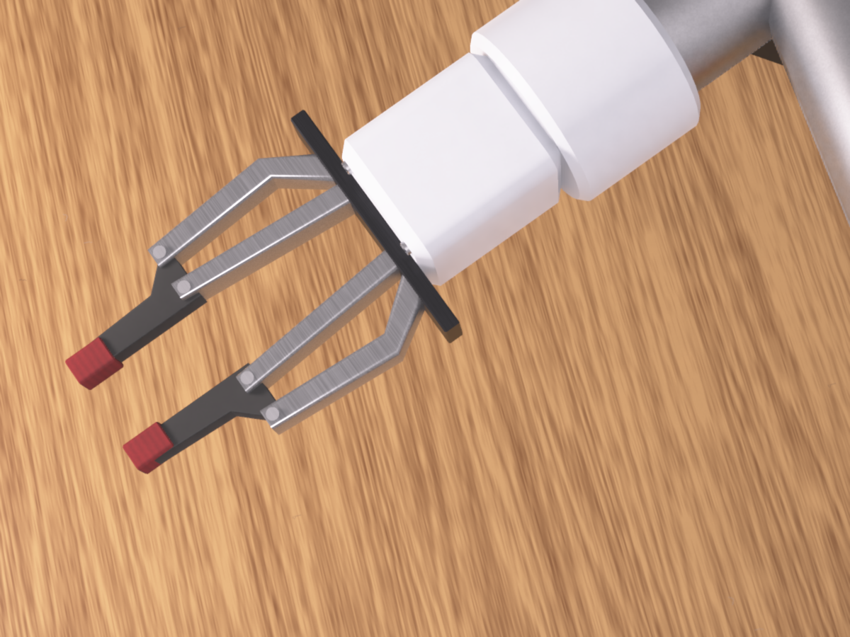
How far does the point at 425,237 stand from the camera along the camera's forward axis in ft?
2.062

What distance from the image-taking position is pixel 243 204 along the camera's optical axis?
65.8cm

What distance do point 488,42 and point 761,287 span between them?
12.36 inches

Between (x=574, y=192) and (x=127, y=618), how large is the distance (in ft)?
1.066

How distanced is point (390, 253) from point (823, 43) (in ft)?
0.515

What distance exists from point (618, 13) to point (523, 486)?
0.308 meters

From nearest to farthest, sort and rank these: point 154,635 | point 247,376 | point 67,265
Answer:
point 247,376 → point 154,635 → point 67,265

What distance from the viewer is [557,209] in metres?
0.925

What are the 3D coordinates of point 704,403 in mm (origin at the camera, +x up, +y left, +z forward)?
(-40, -129, 894)

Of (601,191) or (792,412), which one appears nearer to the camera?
(601,191)

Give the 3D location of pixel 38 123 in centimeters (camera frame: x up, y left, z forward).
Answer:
(9.5, 18.8, 94.0)

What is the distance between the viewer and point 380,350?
64.2 cm

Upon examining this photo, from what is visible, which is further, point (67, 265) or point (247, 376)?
point (67, 265)

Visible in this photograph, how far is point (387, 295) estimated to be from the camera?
2.990ft

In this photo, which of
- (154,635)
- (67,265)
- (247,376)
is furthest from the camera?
(67,265)

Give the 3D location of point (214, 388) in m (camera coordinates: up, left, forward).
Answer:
(-0.024, 0.071, 0.646)

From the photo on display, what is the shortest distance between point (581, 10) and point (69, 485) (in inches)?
14.71

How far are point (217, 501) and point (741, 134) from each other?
1.010ft

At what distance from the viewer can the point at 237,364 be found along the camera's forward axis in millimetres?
901

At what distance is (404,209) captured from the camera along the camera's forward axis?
630 millimetres

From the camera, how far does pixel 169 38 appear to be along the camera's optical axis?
95.5 centimetres

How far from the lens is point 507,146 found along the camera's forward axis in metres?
0.632
